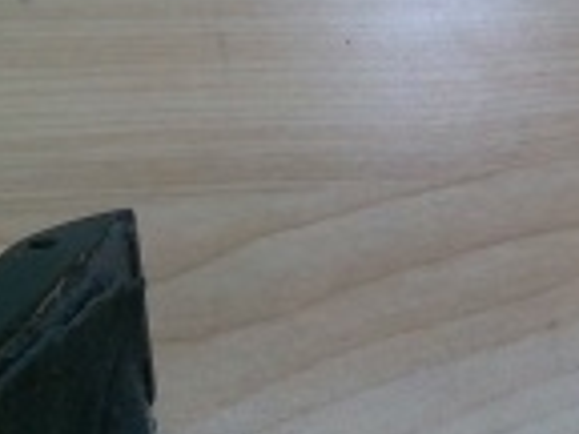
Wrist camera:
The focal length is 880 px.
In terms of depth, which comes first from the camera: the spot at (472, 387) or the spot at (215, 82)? the spot at (472, 387)
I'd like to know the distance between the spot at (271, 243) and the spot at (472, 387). 1.5 in
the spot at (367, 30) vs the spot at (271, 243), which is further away the spot at (367, 30)
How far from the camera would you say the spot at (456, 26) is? 6.7 in
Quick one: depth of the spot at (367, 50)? 6.5 in
